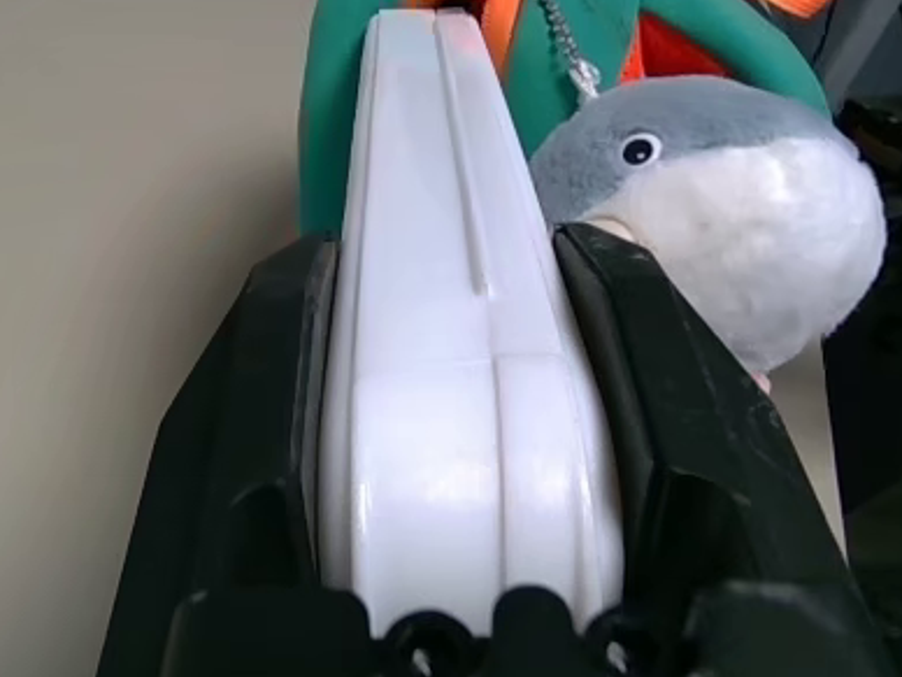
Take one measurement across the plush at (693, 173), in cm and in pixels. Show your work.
Actual size ≈ 6.6 cm
Opposite edges: (594, 100), (860, 296)
Apparent size = √((860 − 594)² + (296 − 100)²) = 330 px
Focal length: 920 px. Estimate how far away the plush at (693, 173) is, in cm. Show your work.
Distance = focal length × actual size / apparent size = 920 × 6.6 / 330 = 18.4 cm
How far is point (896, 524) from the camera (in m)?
1.150
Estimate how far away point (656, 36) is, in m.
0.243
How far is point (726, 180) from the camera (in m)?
0.178
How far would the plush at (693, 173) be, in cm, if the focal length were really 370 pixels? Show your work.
Distance = focal length × actual size / apparent size = 370 × 6.6 / 330 = 7.4 cm
